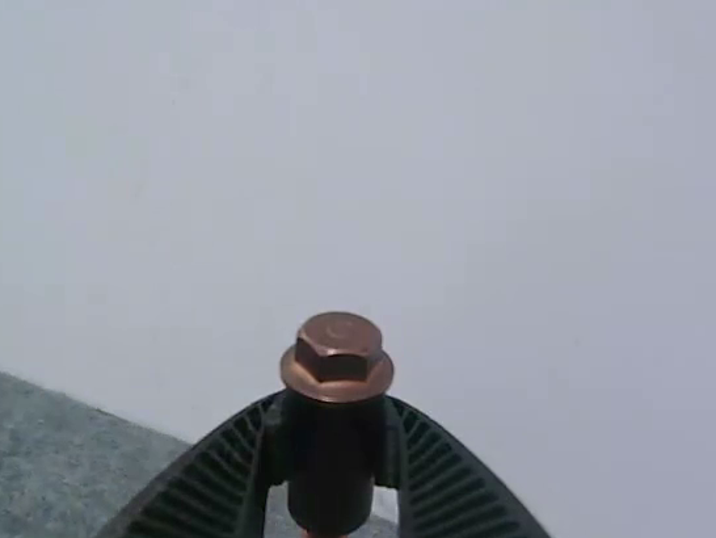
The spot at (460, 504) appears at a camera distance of 0.088 m.
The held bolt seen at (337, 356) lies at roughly 0.106 m from the camera.
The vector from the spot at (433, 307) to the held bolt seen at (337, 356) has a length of 0.248 m.
